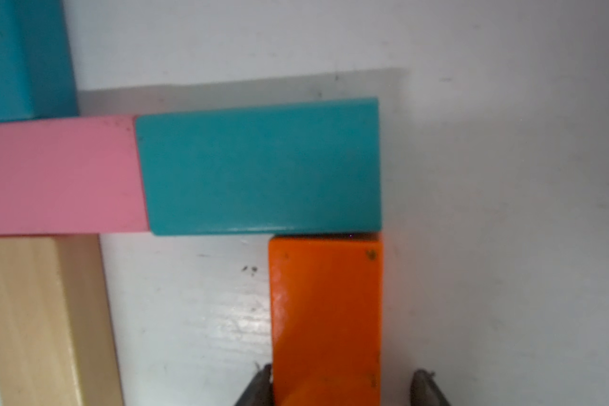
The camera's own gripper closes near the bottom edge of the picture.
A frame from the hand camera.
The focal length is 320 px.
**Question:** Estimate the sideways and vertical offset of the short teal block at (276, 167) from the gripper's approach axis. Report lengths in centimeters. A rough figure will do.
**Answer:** 2 centimeters to the left and 6 centimeters up.

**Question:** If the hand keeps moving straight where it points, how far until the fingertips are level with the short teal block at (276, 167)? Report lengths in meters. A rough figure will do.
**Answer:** Approx. 0.01 meters.

